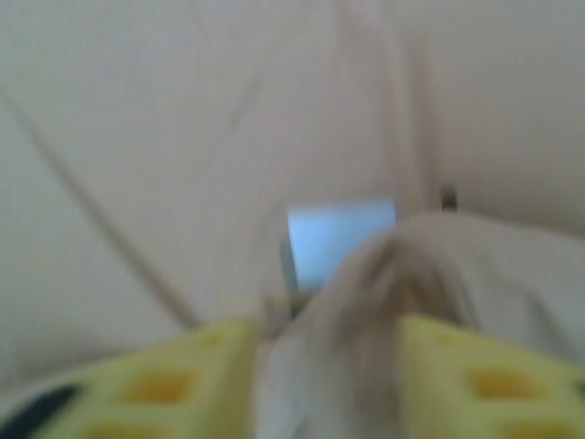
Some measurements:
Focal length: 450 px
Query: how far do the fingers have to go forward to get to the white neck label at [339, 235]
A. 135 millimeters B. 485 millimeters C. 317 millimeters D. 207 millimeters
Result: A.
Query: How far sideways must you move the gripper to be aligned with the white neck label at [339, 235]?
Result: 7 millimeters right
